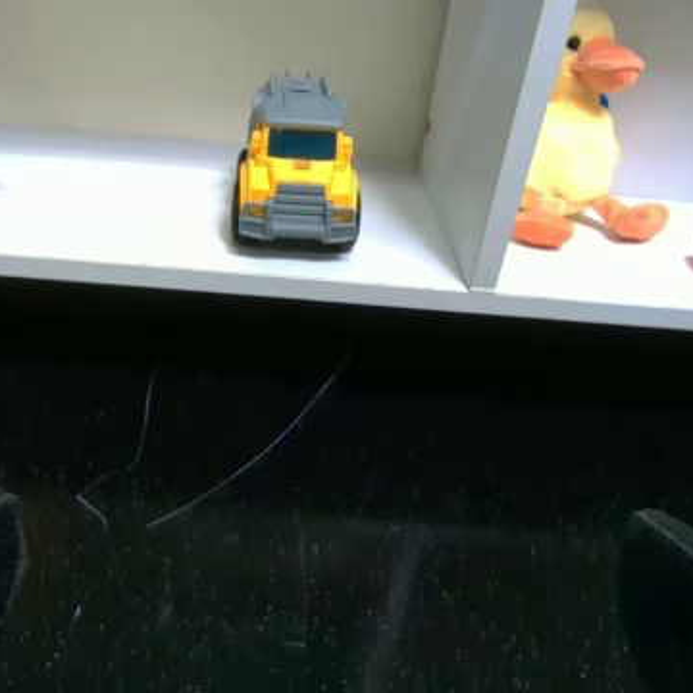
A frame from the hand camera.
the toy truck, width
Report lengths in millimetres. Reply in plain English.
About 52 mm across.
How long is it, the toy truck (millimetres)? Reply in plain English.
80 mm.
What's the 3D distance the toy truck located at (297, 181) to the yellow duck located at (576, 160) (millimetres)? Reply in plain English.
My estimate is 169 mm.
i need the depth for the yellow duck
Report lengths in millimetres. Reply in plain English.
That's 342 mm.
